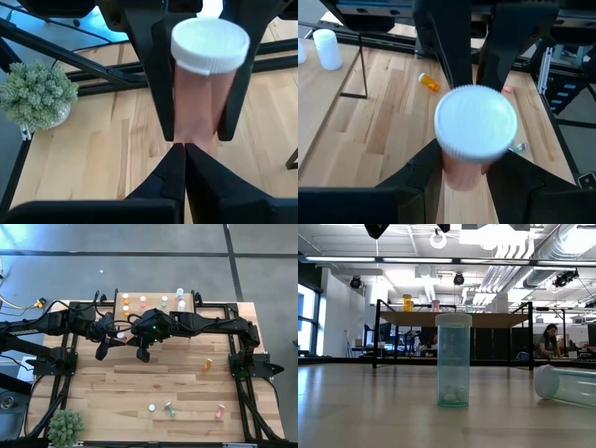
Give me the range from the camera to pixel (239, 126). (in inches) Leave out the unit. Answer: 17.2
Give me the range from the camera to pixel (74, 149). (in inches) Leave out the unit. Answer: 19.2
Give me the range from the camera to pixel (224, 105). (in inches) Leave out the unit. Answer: 4.0
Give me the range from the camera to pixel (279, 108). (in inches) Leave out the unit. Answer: 17.2
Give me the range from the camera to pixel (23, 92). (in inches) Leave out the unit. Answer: 16.9
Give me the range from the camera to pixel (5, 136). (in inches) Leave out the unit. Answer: 66.1
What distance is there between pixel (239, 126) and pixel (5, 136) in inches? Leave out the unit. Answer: 68.0
